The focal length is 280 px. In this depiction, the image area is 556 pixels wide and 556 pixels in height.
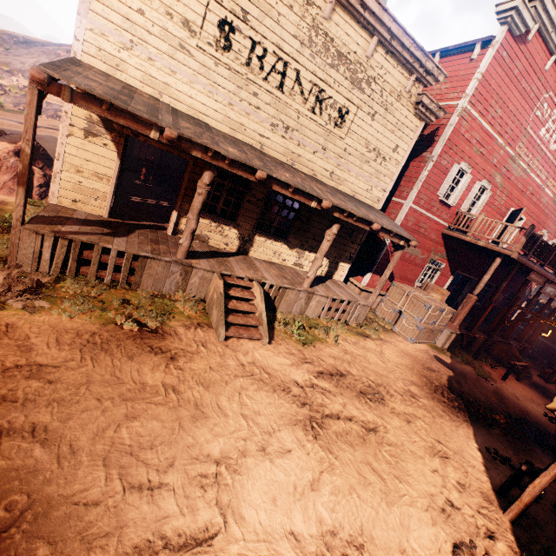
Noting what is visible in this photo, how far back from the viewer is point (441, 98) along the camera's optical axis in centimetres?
1133

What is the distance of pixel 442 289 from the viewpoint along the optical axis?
13664 mm

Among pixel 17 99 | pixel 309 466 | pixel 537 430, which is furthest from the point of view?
pixel 17 99

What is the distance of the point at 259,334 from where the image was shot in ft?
22.4

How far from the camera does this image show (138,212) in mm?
9109

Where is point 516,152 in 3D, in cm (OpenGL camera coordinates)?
(1110, 585, -1295)

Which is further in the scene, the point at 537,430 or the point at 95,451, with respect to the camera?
the point at 537,430

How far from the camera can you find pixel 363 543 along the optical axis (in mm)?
3521

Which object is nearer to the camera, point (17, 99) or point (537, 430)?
point (537, 430)

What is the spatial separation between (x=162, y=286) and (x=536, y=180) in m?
18.7

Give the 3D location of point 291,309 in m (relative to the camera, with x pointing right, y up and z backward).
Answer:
(0.44, -1.03, -9.05)

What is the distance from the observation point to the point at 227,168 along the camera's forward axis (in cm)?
617

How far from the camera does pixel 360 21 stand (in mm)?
7723

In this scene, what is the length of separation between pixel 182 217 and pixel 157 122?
11.0ft

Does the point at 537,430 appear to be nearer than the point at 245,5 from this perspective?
No

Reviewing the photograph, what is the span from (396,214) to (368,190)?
2.41m

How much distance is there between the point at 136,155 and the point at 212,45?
10676 mm

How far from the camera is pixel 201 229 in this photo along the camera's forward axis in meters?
8.64

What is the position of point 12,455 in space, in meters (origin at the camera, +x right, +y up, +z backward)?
(-2.79, -1.87, -2.93)

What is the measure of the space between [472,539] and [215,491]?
4.07m

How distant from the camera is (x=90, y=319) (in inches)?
206

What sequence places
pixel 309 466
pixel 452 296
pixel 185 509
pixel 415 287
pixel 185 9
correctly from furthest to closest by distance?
1. pixel 452 296
2. pixel 415 287
3. pixel 185 9
4. pixel 309 466
5. pixel 185 509

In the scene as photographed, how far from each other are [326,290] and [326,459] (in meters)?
5.85
